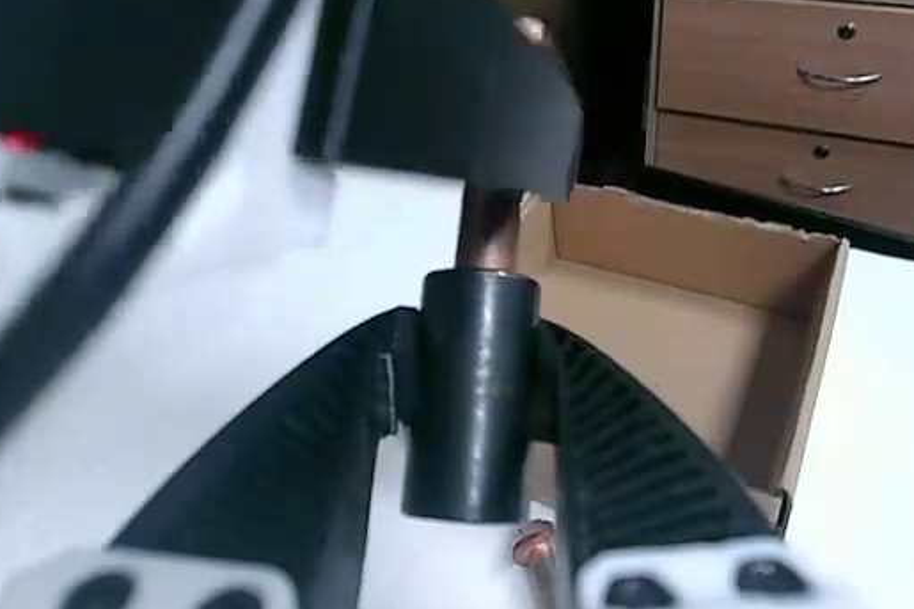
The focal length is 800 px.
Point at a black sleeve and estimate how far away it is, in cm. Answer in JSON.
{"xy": [472, 414], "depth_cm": 12.5}
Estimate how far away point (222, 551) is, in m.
0.081
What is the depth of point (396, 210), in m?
0.484
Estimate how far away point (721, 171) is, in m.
1.119
